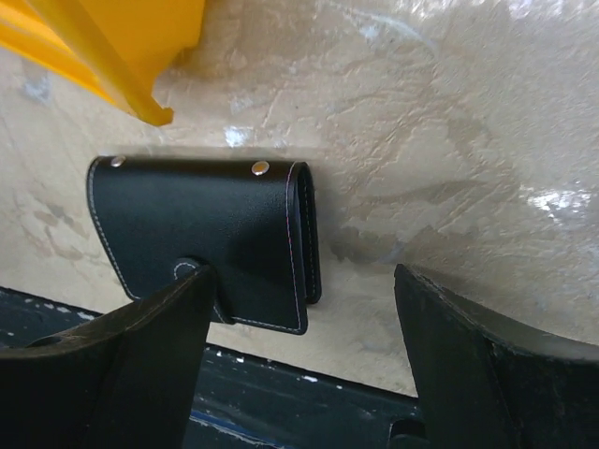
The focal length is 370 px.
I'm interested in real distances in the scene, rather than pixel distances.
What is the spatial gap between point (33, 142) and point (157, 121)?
120 millimetres

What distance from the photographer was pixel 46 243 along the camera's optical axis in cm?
23.1

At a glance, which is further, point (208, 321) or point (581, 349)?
point (208, 321)

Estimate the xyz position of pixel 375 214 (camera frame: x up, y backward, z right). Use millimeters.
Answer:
(6, -148, 28)

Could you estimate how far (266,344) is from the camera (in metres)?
0.20

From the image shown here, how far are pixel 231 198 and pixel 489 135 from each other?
95 millimetres

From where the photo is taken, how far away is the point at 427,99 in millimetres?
124

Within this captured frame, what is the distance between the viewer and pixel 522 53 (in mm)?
110

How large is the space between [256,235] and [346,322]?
0.210 feet

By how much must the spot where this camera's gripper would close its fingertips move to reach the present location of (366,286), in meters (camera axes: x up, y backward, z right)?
(-0.007, -0.014, 0.028)

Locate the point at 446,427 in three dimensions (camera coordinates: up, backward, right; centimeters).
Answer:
(-5.2, -9.5, 3.6)

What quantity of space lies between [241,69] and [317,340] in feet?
0.43

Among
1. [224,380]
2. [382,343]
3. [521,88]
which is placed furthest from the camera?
[224,380]

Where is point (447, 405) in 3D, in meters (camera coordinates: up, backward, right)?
(-0.045, -0.094, 0.036)

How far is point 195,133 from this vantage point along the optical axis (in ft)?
0.53

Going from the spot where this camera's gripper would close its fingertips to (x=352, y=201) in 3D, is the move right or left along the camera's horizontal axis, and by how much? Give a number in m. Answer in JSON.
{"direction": "right", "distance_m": 0.020}

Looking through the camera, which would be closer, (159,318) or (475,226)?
(159,318)

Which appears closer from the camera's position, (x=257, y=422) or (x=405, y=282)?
(x=405, y=282)

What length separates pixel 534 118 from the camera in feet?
0.38

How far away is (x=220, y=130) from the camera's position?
0.16 m

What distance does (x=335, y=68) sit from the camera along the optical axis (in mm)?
130

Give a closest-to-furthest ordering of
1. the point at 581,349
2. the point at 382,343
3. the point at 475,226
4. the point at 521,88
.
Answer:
the point at 581,349 → the point at 521,88 → the point at 475,226 → the point at 382,343

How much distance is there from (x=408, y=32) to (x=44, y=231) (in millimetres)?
234

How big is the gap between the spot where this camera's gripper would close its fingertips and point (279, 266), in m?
0.01

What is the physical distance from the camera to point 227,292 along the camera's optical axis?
167 millimetres

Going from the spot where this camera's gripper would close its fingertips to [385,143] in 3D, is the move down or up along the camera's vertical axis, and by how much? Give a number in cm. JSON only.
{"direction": "up", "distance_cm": 5.0}

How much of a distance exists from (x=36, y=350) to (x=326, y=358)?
0.14 metres
